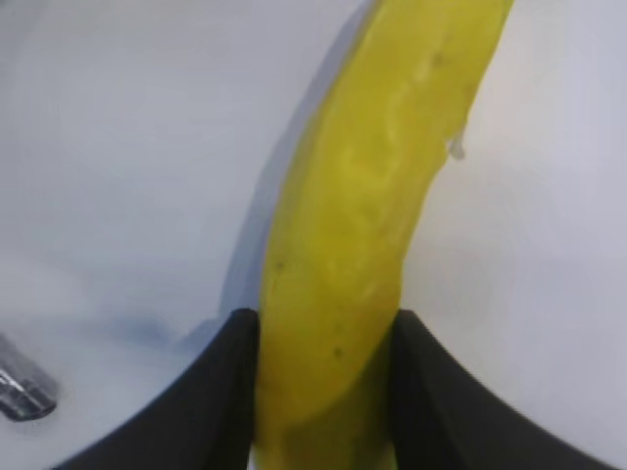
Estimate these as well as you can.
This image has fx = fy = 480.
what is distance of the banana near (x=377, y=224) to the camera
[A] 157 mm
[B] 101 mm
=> [B] 101 mm
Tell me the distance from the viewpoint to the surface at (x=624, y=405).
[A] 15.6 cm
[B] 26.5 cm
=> [A] 15.6 cm
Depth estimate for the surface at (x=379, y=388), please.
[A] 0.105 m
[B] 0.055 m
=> [A] 0.105 m
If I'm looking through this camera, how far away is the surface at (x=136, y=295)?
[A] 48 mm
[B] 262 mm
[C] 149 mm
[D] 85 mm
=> [C] 149 mm
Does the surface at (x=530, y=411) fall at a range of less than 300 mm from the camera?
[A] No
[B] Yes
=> [B] Yes
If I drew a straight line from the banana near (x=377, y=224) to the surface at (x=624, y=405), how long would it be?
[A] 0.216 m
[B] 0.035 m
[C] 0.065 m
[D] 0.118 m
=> [D] 0.118 m
